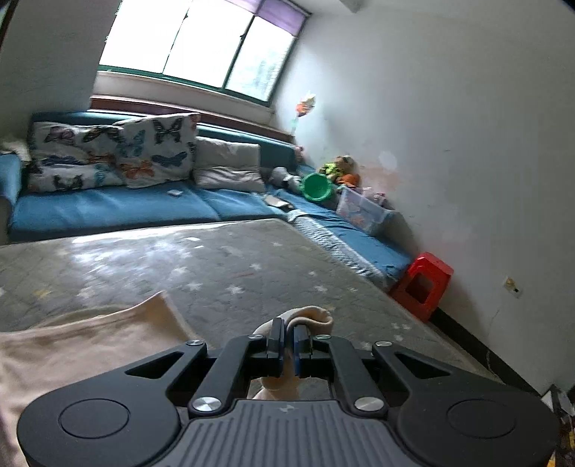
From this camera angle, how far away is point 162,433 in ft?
0.145

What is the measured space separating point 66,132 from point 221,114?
68.07 inches

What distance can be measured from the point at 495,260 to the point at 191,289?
208.0 cm

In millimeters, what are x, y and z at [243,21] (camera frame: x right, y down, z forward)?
(-456, -2259, 2290)

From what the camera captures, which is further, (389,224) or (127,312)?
(389,224)

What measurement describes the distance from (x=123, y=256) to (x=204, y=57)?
2.674m

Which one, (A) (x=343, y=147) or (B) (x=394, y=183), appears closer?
(B) (x=394, y=183)

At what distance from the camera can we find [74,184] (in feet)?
3.755

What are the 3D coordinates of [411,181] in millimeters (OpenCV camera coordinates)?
(1006, -441, 2082)

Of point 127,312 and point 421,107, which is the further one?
point 421,107

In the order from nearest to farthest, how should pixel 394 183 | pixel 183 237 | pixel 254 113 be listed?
pixel 183 237
pixel 394 183
pixel 254 113

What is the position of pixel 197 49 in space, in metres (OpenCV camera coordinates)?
(-0.874, -1.841, 2.209)

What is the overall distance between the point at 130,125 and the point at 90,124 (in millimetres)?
279

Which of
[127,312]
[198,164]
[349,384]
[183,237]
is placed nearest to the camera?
[349,384]

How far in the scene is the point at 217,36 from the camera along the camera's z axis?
2.238 metres

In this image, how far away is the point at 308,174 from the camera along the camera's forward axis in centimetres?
258.0

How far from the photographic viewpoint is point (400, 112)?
6.833 feet

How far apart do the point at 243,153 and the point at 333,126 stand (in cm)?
100.6

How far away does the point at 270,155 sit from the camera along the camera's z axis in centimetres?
242.2

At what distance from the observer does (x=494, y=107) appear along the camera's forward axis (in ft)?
5.014

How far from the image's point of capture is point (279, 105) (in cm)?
300.9

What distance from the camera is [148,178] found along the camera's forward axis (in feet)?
5.013

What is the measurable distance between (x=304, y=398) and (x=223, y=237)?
1.315 ft
